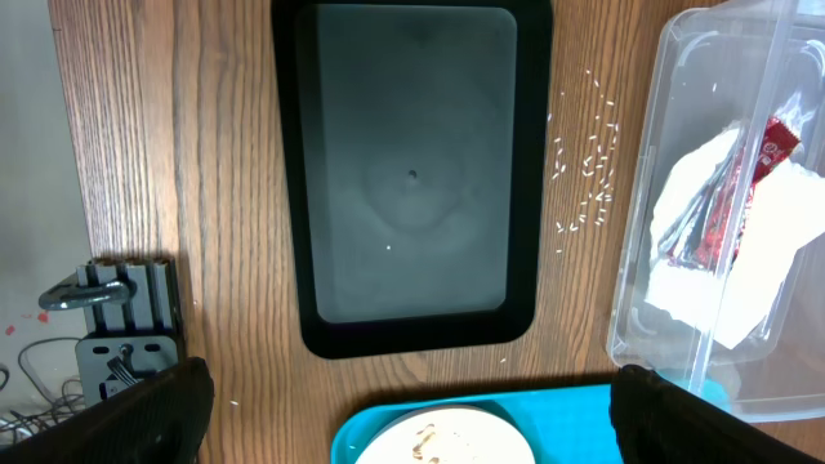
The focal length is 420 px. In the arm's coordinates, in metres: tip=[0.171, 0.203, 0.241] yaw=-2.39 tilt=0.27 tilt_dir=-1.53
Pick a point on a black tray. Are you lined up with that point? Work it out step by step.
Black tray: at (414, 77)
Going straight down, the gripper lands at: (357, 198)
Offset right in the image ≈ 0.044 m
Offset up in the image ≈ 0.092 m
Image right, in the arm's axes = (cos(yaw), sin(yaw)) = (cos(-2.39), sin(-2.39)) = (-0.731, -0.683)
Image up, in the arm's axes = (-sin(yaw), cos(yaw)) = (0.683, -0.731)
Move = offset right × image right + offset up × image up = 0.044 × (-0.731, -0.683) + 0.092 × (0.683, -0.731) = (0.031, -0.097) m
Target = tip + move = (0.171, 0.203) + (0.031, -0.097) = (0.202, 0.106) m
Length of the move = √(0.031² + (-0.097)²) = 0.102 m
Lined up (within 0.02 m)? 0.102 ≥ 0.02, so no
